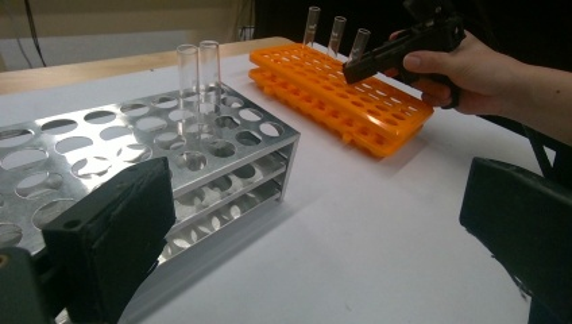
As seen in the photo, which lies farther from the camera: the point at 444,49 or the point at 134,239? Answer: the point at 444,49
need distance the point at 444,49 to the point at 435,204 Answer: about 17.2 cm
depth check: the point at 435,204 beyond the point at 285,51? (Y/N) Answer: N
please estimate depth for the point at 93,137 Answer: about 17.9 cm
Camera distance of the point at 412,177? Answer: about 33.9 cm
From this vantage point, how far off is the point at 120,49? Answer: about 145.1 cm
